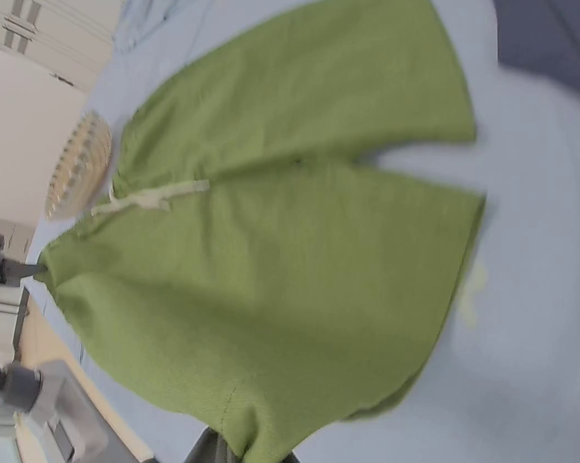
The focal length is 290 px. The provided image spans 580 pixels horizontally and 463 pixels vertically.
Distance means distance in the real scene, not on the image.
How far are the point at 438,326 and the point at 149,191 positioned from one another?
35.6cm

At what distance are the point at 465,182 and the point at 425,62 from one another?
0.115 metres

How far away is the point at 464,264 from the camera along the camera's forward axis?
0.517 ft

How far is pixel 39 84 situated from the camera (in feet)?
8.001

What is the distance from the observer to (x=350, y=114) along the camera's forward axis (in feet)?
0.752

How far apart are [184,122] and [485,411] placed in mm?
414

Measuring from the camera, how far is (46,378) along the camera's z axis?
0.338m

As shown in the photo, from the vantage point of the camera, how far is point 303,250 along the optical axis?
8.40 inches

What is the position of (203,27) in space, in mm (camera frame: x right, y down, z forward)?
(-152, -412, 501)

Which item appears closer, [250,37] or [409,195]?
[409,195]

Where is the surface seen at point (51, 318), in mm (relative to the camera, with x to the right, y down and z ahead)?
(-527, 179, 478)

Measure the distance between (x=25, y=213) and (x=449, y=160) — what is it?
392.6 centimetres

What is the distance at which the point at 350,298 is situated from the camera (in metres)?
0.180

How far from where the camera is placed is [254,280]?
215mm

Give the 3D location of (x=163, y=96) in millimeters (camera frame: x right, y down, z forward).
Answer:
(-198, -232, 432)

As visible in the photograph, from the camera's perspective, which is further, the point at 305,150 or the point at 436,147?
the point at 305,150

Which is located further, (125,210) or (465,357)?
(125,210)

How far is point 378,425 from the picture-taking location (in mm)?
146

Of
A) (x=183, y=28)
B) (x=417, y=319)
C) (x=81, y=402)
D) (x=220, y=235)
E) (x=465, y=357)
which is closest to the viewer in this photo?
(x=465, y=357)

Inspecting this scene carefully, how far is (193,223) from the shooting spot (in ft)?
0.938

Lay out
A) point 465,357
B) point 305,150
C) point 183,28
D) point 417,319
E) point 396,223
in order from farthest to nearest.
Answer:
point 183,28, point 305,150, point 396,223, point 417,319, point 465,357

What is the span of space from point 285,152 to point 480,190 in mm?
145

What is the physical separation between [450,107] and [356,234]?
0.116 meters
